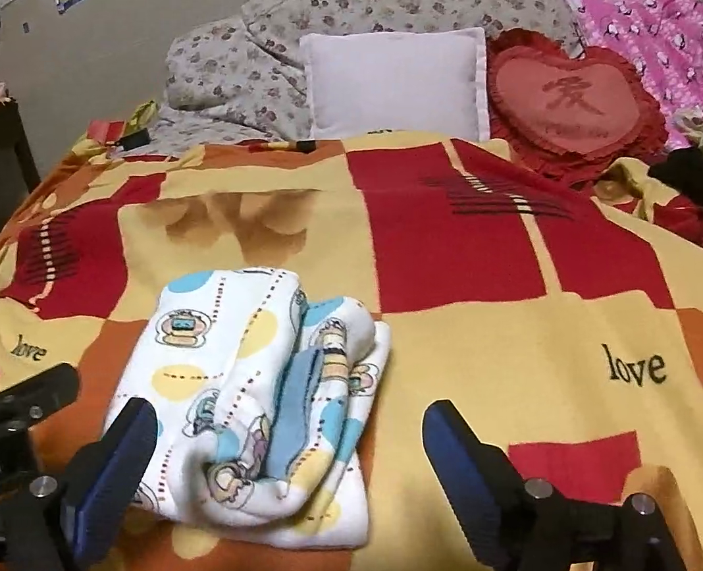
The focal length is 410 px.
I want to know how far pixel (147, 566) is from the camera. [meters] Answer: 0.155 meters
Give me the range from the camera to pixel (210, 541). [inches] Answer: 6.8 inches
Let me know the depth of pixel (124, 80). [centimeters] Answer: 115.4 centimeters
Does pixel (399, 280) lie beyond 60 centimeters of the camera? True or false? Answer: false
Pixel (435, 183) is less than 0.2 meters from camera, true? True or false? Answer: false
